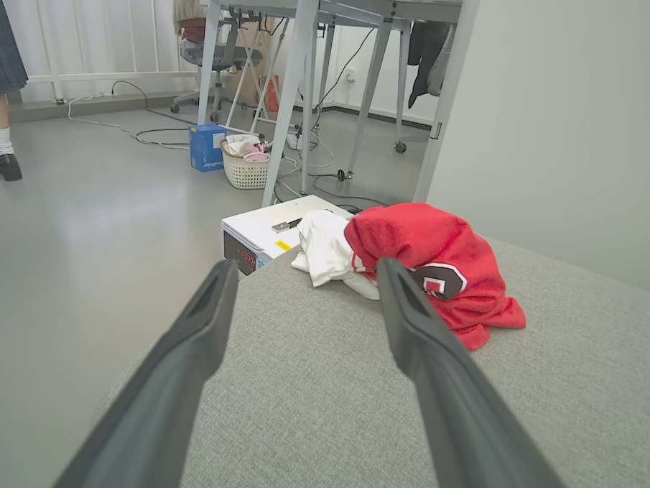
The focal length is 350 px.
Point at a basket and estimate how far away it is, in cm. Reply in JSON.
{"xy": [246, 173], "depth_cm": 147.9}
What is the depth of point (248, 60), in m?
2.332
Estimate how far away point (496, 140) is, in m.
0.660
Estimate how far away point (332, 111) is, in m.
3.344
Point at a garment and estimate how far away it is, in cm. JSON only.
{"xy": [409, 232], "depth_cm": 27.9}
